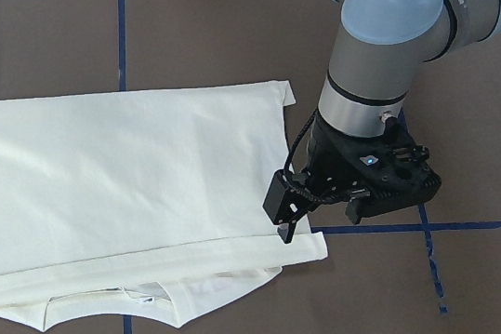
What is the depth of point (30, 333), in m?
0.778
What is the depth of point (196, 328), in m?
0.786
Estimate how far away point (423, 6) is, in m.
0.512
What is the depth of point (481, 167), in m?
0.895
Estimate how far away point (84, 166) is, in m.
0.858
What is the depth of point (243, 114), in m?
0.890
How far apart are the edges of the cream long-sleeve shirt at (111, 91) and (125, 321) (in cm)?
31.1
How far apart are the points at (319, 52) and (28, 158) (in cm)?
45.9
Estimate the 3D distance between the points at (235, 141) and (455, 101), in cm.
34.1
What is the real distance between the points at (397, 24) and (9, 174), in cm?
53.1
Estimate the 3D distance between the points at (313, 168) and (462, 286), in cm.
32.2
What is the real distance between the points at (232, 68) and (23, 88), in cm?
30.6
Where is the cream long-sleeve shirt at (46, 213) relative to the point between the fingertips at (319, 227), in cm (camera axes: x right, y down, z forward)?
-33.5, -0.9, 7.8
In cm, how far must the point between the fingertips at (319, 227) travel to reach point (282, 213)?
9.0
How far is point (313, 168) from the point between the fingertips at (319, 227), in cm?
11.9
